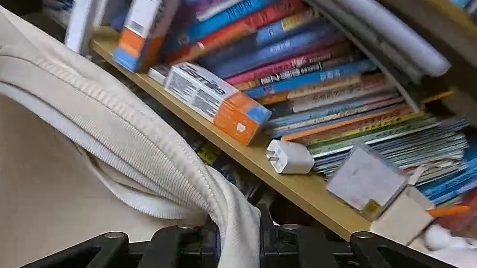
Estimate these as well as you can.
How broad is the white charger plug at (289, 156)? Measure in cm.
4.3 centimeters
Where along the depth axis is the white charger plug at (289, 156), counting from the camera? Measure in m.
0.421 meters
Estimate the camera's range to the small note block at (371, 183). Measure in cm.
41.4 centimeters
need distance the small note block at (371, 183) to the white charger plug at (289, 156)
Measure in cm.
11.7 centimeters
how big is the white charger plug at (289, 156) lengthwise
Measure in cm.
6.7 centimeters
